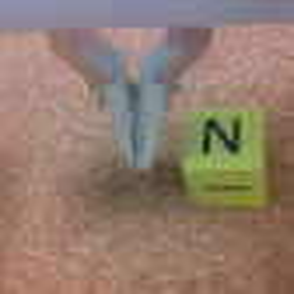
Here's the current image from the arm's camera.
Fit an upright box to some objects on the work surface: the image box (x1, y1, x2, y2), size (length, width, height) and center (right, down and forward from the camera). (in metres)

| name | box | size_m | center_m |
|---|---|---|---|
| yellow letter cube | [182, 108, 266, 206] | [0.033, 0.029, 0.044] | [0.037, 0.008, 0.168] |

